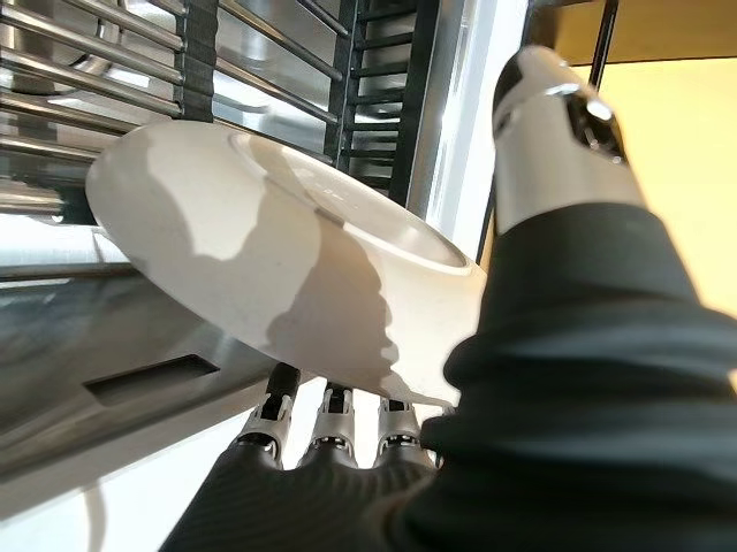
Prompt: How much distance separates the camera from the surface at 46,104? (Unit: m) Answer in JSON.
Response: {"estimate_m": 0.146}

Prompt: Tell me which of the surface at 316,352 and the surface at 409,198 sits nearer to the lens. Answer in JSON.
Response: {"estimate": "surface at 316,352"}

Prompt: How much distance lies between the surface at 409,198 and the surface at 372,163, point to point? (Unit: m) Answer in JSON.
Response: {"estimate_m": 0.039}

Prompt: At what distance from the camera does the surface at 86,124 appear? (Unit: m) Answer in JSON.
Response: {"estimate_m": 0.157}

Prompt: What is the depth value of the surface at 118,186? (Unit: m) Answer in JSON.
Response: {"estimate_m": 0.095}

